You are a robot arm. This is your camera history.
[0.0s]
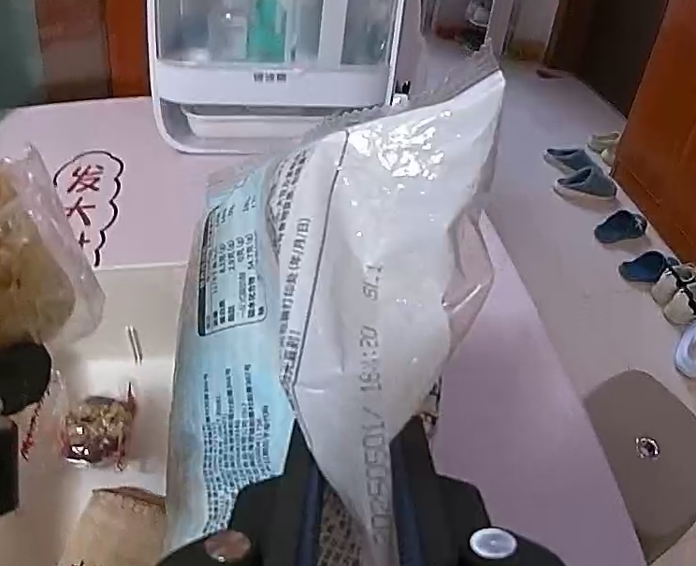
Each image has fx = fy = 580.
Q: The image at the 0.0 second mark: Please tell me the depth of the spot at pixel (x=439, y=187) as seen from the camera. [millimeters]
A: 120 mm.
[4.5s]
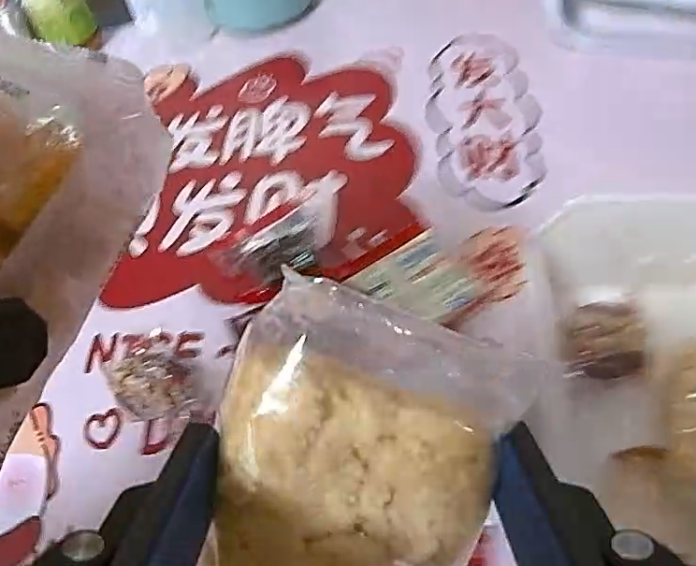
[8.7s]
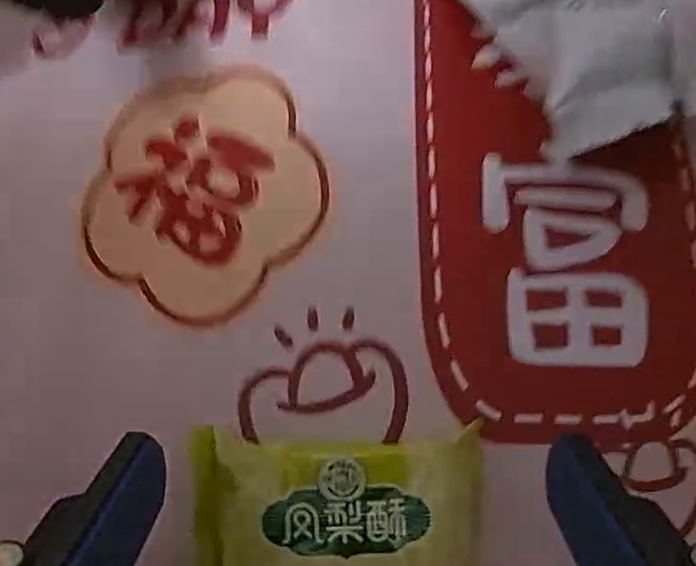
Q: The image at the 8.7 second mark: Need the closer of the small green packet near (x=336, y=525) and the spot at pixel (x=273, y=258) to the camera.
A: The small green packet near (x=336, y=525) is nearer.
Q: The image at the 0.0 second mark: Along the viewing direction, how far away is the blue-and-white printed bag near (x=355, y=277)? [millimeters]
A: Close to 115 mm.
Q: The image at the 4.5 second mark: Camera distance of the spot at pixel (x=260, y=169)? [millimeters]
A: Close to 457 mm.
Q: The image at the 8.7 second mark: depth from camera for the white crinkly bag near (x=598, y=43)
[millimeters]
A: Its depth is about 136 mm.
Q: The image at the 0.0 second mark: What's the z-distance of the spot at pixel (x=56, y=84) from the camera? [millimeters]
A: Maybe 705 mm.
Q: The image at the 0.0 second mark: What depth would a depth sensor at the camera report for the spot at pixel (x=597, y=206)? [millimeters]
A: Around 1962 mm.
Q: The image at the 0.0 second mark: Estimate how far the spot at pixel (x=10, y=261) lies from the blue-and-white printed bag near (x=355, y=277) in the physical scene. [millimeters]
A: About 106 mm, straight-line.
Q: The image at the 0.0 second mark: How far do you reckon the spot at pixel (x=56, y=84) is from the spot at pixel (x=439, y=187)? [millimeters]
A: I'd say 774 mm.
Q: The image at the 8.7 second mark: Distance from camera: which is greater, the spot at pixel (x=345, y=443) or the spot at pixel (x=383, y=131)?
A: The spot at pixel (x=383, y=131), by depth.
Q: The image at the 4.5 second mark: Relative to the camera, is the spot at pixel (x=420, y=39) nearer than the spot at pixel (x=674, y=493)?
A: Nope
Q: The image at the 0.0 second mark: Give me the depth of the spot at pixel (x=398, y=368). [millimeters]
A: Its depth is about 110 mm.
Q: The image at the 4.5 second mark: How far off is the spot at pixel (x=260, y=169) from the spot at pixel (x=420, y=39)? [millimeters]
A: Just about 220 mm.
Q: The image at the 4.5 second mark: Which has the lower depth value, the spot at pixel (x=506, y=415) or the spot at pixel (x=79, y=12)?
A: The nearer one is the spot at pixel (x=506, y=415).
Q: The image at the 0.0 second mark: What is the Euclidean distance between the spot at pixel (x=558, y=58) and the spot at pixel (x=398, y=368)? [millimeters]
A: Best guess: 3335 mm.
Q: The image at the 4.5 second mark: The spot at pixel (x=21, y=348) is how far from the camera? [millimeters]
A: Approximately 101 mm.
